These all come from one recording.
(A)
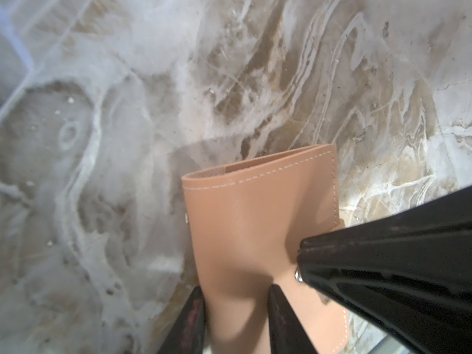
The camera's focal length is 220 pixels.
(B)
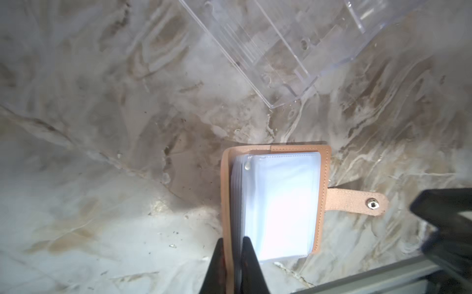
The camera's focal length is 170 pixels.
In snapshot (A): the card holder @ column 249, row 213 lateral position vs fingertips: right: 0.006 metres
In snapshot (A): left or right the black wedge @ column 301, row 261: right
